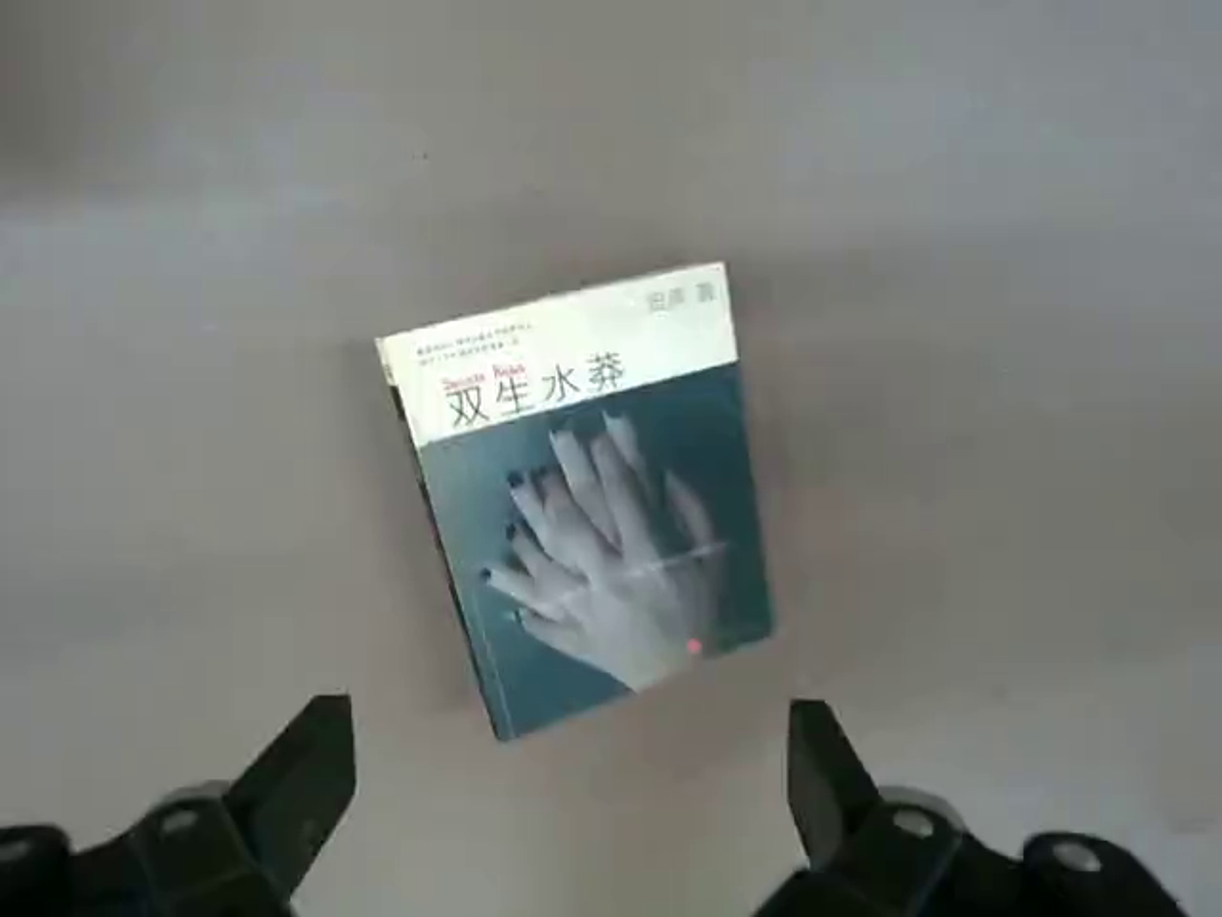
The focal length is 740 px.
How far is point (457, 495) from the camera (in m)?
0.34
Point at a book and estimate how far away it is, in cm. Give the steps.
Location: (575, 419)
Edges: (438, 540), (747, 452)
Size in pixels = √((747 − 438)² + (540 − 452)²) = 321 px
Actual size ≈ 16.3 cm
Distance from the camera = focal length × actual size / size in pixels = 740 × 16.3 / 321 = 37.6 cm
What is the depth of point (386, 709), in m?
0.41
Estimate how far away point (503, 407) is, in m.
0.34
